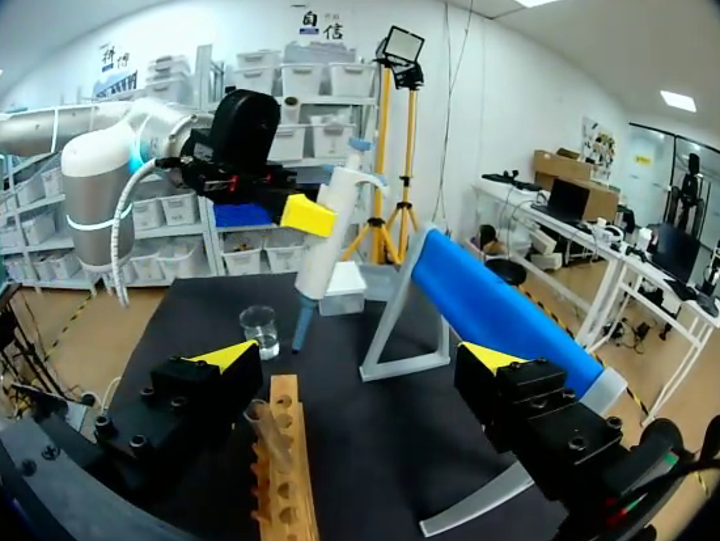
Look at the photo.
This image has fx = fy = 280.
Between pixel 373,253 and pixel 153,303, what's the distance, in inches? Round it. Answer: 71
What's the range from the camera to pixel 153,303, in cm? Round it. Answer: 172
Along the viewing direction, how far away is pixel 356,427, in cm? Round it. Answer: 37
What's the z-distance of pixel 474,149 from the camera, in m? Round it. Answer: 2.41
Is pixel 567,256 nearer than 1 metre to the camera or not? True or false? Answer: false
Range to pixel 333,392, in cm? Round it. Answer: 42
